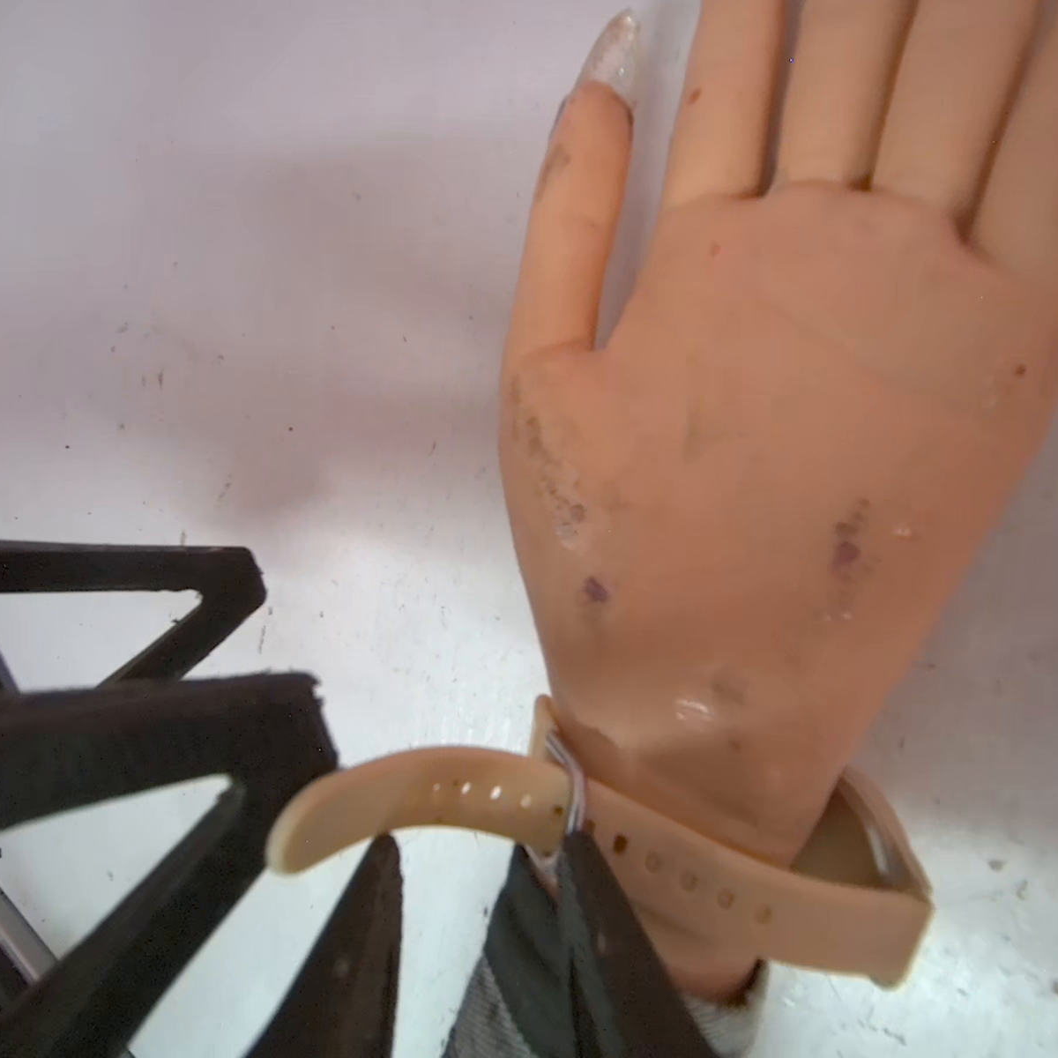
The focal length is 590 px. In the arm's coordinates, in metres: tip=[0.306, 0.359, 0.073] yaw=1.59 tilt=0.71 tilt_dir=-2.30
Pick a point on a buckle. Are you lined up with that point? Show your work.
Buckle: at (562, 797)
Going straight down, the gripper lands at: (621, 749)
Error right in the picture: about 0.008 m, after correcting for the viewing angle (in raw pixels, the point is left of the landing spot)
Error up in the picture: about 0.010 m, after correcting for the viewing angle (in raw pixels, the point is below the landing spot)
Picture right, in the arm's axes = (cos(yaw), sin(yaw)) = (cos(1.59), sin(1.59)) = (-0.019, 1.000)
Picture up, in the arm's axes = (-sin(yaw), cos(yaw)) = (-1.000, -0.019)
Move = error right * picture right + error up * picture up = 0.008 * (-0.019, 1.000) + 0.010 * (-1.000, -0.019) = (-0.010, 0.008) m
Goal = tip + move = (0.306, 0.359) + (-0.010, 0.008) = (0.296, 0.367) m
Distance to move = sqrt((-0.010)^2 + 0.008^2) = 0.013 m
Lined up (within 0.02 m)? 0.013 < 0.02, so yes
